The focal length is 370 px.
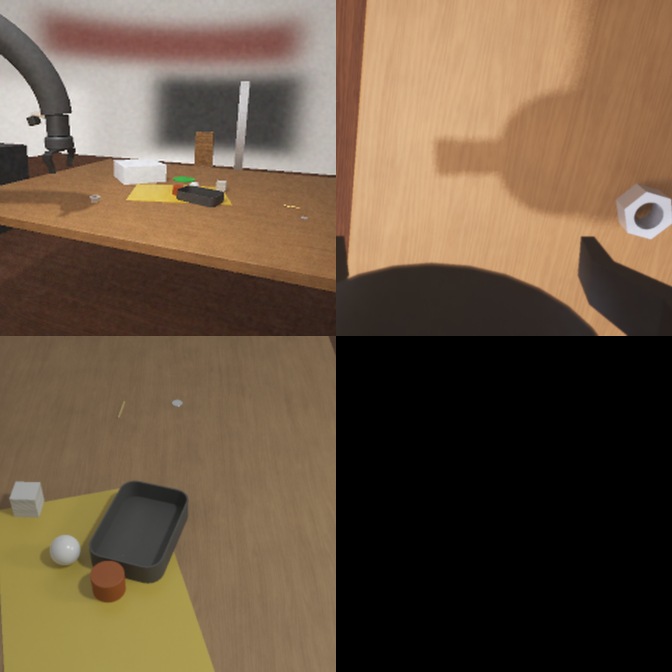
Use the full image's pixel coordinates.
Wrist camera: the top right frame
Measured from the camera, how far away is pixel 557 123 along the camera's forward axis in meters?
0.254

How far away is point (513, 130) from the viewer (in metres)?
0.253

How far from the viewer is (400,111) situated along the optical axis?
0.243 meters

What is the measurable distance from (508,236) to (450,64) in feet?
0.426

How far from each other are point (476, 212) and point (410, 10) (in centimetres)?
14.0

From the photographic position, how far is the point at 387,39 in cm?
22.9

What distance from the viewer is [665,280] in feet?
0.986

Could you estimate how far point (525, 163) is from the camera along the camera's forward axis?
0.261 metres

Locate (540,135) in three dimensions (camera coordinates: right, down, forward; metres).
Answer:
(0.025, -0.022, 0.255)

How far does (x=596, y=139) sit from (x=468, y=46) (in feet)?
0.347

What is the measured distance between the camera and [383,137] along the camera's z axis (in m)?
0.248

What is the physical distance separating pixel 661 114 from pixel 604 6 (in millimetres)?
81

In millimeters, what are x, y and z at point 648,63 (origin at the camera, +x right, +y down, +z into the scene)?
(94, -68, 246)

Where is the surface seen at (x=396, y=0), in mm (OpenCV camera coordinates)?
(-64, -101, 222)

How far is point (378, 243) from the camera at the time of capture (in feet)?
0.894

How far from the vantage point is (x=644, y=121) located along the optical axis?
0.846 ft
